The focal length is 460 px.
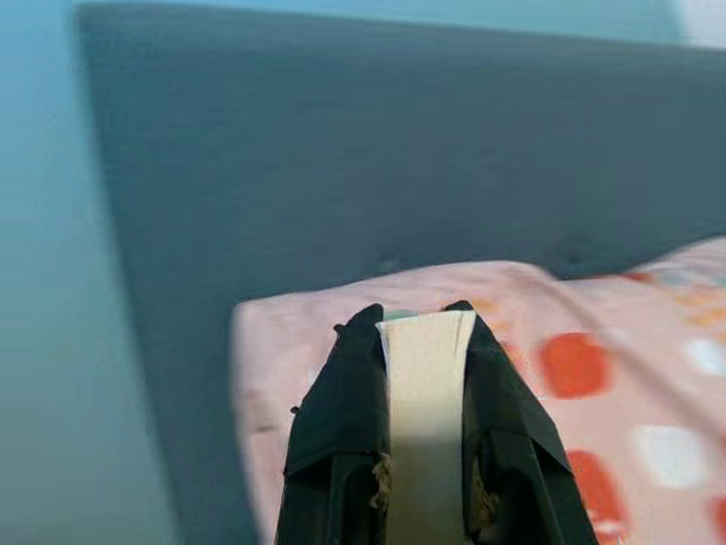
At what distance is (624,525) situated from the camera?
321 mm

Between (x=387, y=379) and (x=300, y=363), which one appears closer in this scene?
(x=387, y=379)

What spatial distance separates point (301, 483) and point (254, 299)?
34.2cm

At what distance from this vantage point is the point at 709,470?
1.127 ft

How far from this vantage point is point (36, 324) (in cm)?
44.1

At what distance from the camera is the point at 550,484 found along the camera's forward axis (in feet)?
0.212

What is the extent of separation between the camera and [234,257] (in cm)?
37.4

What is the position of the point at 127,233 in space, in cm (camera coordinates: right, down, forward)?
(-17.8, -2.4, 34.5)

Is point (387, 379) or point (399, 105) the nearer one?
point (387, 379)

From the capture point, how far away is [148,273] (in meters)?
0.360

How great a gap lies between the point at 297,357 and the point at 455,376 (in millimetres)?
274

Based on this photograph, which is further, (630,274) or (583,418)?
(630,274)

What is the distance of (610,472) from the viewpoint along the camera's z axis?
33.1 cm

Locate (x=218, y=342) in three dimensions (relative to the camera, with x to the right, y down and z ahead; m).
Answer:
(-0.128, 0.067, 0.402)

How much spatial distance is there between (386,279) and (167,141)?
198mm

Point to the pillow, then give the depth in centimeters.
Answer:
(636,374), 35.9 centimeters

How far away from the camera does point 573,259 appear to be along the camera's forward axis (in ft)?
1.610

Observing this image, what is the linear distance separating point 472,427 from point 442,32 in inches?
14.40
